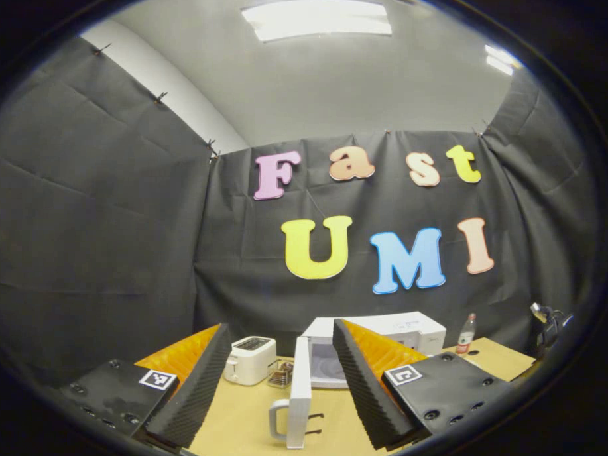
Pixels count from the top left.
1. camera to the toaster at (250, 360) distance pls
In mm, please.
~549 millimeters
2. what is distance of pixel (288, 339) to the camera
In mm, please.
~867 millimeters
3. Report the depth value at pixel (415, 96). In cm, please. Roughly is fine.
~175 centimeters
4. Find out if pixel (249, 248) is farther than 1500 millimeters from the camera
no
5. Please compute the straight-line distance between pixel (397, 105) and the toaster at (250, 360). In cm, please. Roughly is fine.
~289 centimeters
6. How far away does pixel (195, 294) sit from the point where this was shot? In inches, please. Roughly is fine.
~39 inches
